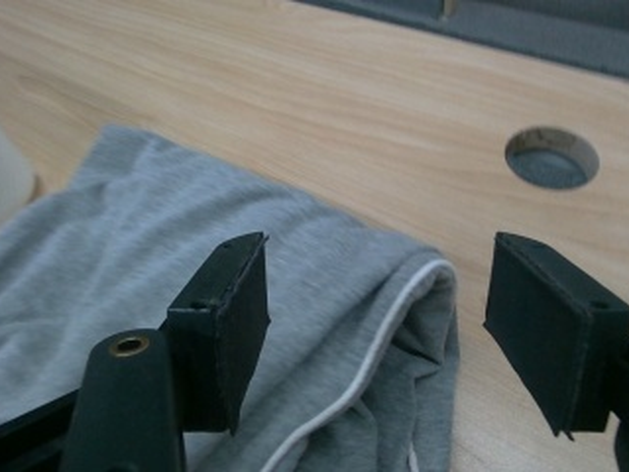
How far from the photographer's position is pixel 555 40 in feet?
4.029

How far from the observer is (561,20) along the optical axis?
4.188 ft

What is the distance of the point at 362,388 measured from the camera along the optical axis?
112 mm

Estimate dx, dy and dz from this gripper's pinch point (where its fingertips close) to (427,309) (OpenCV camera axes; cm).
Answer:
(2.4, 2.0, 3.9)

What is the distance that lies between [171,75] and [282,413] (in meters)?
0.292

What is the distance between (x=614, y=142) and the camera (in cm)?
23.0

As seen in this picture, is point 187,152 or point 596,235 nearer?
point 596,235

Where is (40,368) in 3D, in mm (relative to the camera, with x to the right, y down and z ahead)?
(-103, 50, 167)

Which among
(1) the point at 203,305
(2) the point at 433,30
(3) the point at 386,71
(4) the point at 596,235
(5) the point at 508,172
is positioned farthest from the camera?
(2) the point at 433,30

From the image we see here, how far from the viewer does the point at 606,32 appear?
1215 mm

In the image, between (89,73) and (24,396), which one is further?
(89,73)

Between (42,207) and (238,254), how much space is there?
164 mm

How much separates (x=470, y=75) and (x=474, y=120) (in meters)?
0.046

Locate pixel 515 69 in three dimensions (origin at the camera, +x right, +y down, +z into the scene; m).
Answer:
(0.136, -0.112, 0.277)

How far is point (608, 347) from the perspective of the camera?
0.063 m

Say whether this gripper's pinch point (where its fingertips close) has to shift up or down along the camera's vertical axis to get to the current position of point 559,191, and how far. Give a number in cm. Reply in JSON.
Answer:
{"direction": "up", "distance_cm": 3.0}

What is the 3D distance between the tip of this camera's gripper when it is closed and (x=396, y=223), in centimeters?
11.4

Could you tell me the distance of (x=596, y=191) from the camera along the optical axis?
21.3 cm

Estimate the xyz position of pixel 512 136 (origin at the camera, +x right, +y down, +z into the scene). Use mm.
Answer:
(117, -59, 244)

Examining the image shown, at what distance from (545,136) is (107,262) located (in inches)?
9.70

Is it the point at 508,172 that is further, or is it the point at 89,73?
the point at 89,73

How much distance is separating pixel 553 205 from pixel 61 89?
0.355 metres

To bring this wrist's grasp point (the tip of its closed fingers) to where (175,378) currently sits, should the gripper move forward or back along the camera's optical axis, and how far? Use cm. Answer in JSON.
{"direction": "back", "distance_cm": 4.9}

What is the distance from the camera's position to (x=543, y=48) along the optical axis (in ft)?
3.994

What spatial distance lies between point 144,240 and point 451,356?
5.48 inches

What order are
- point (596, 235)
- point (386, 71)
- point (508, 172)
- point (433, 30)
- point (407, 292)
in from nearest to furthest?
point (407, 292) → point (596, 235) → point (508, 172) → point (386, 71) → point (433, 30)

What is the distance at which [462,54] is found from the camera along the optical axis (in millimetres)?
294
